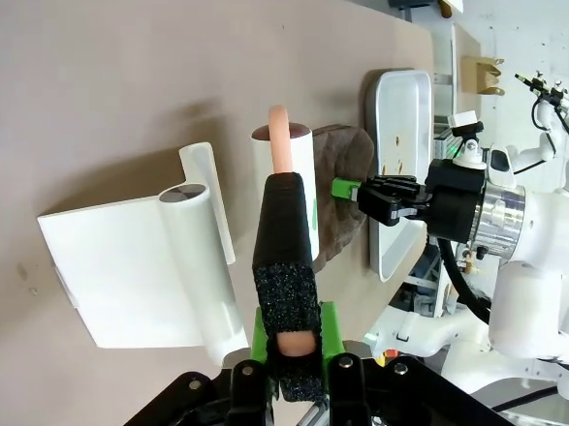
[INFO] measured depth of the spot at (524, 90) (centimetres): 278.8
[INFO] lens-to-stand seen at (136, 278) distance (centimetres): 18.5
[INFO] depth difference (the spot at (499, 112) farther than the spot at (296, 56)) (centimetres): 270.9
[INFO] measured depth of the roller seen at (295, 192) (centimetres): 15.1
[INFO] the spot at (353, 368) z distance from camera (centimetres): 10.2
